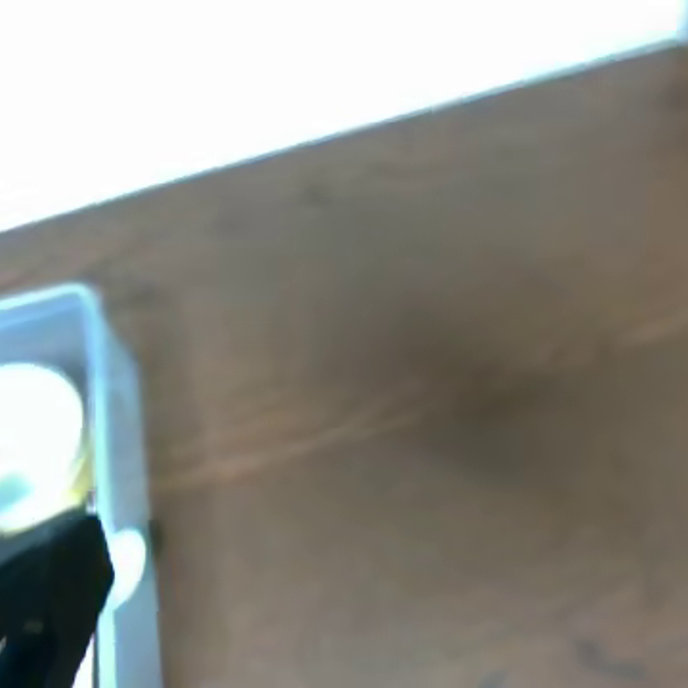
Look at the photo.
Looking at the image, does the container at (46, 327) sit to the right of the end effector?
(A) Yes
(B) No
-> B
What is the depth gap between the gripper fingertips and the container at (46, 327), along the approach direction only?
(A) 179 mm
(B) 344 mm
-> B
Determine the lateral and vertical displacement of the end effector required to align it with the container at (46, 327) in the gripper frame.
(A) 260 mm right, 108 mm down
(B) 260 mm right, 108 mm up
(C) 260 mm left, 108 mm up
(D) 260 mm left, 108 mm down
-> D
